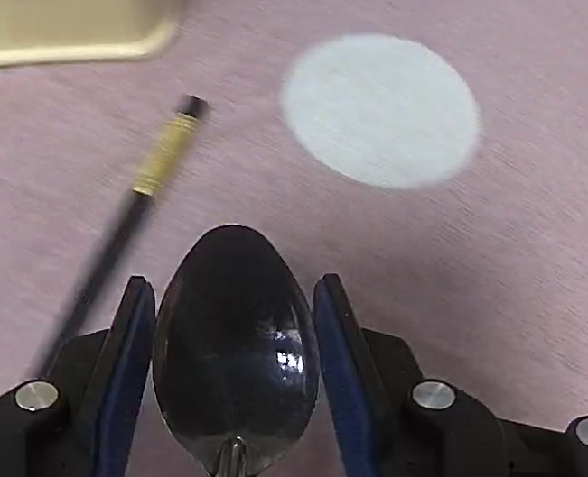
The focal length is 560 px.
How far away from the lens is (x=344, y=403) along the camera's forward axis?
0.305ft

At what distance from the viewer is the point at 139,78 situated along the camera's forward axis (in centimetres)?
19.6

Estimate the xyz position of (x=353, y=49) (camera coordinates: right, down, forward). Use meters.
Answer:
(0.024, -0.072, 0.205)

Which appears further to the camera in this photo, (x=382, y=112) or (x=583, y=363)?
(x=382, y=112)

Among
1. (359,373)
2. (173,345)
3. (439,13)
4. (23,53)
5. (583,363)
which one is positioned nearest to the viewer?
(359,373)

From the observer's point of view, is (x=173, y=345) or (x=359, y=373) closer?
(x=359, y=373)

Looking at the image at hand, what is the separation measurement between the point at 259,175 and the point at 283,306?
0.229ft

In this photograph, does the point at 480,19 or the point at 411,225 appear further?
the point at 480,19

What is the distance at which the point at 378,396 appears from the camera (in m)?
0.086

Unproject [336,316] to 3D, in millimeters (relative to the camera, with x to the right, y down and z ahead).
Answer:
(9, 16, 112)

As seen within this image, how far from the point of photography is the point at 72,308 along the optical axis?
0.508 ft

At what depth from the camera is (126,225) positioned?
6.45 inches

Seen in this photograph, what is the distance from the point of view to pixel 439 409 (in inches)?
3.19

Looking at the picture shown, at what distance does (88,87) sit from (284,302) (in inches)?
5.02

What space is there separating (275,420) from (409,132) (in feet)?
0.365

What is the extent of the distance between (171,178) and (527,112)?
0.436 ft

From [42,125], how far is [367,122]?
0.386 ft

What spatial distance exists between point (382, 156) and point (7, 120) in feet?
0.454

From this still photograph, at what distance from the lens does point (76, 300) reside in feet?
0.508

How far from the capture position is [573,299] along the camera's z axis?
161 millimetres

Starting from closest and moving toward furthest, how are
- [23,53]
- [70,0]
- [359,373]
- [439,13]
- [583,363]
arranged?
[359,373] < [583,363] < [70,0] < [23,53] < [439,13]

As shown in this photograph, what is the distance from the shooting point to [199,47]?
20.4 centimetres

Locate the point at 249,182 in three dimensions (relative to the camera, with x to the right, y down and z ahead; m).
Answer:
(-0.014, -0.018, 0.177)
